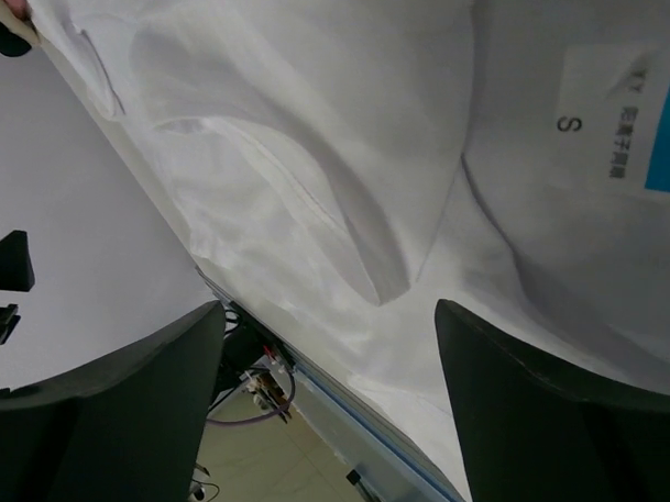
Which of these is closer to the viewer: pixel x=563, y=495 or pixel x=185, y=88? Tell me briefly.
Weighing pixel x=563, y=495 against pixel x=185, y=88 for camera distance, the nearer is pixel x=563, y=495.
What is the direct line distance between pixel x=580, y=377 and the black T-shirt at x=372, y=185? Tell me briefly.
I don't see any black T-shirt in this image.
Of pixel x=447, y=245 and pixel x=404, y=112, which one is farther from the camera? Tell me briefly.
As for pixel x=404, y=112 and pixel x=447, y=245, the farther away is pixel x=447, y=245.
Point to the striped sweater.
I don't see any striped sweater in this image.
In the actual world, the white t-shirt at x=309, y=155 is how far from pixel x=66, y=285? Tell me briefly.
distance from the white t-shirt at x=309, y=155 to pixel x=66, y=285 is roughly 82.0cm
